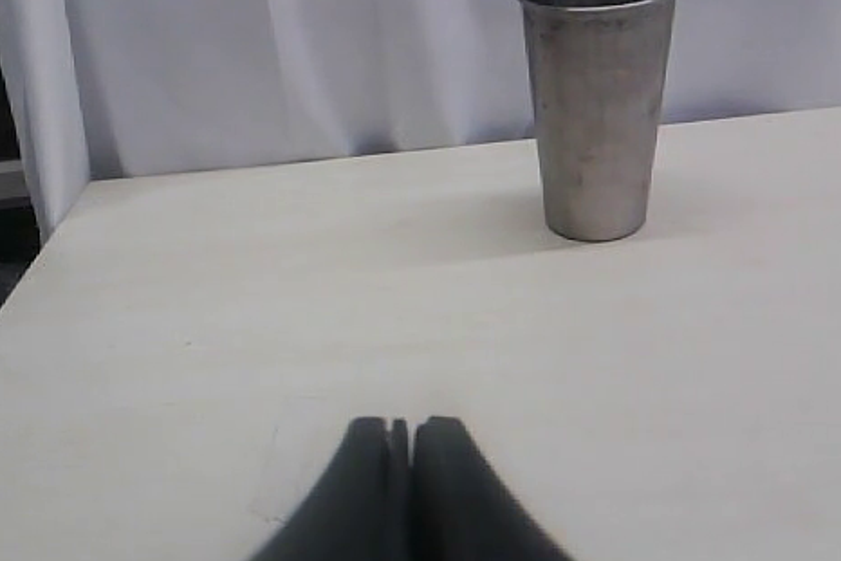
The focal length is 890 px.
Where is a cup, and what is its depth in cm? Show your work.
Location: (596, 103)
Edge pixels: (533, 103), (661, 103)
Span in pixels = 661 - 533 = 128 px
Physical span: about 7.1 cm
Distance from the camera = focal length * physical span / span in pixels = 890 * 7.1 / 128 = 49.4 cm
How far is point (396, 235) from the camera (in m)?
0.577
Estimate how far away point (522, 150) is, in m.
0.669
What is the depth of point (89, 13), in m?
0.639
